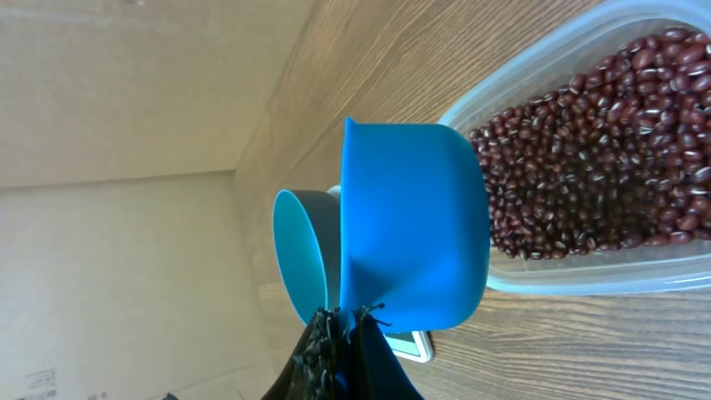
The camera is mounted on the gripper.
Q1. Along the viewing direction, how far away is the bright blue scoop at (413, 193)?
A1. Roughly 11 centimetres.

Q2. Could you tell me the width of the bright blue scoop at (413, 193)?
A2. Somewhere near 5 centimetres.

